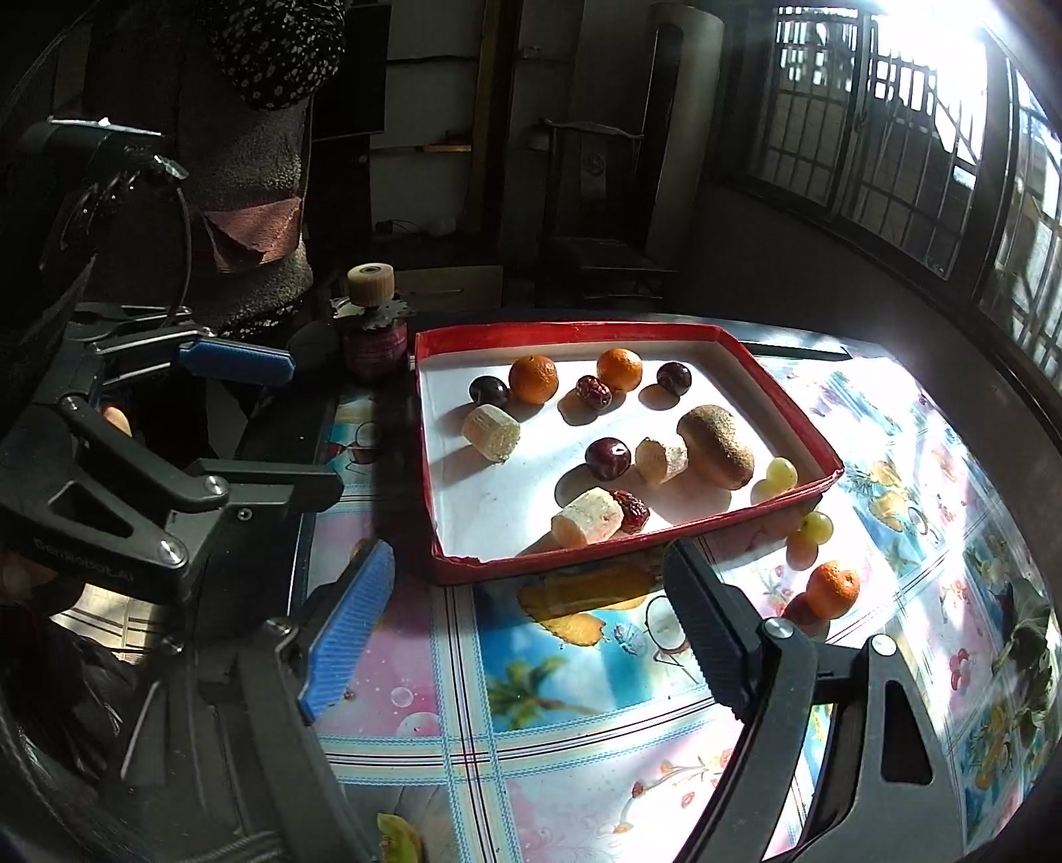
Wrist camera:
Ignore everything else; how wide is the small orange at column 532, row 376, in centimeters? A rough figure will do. 3cm
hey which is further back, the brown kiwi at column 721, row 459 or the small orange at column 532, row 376 the small orange
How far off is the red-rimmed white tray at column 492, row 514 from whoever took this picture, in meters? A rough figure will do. 0.23m
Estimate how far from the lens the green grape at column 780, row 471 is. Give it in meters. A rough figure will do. 0.25m
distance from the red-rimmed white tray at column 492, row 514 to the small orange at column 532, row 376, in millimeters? 103mm
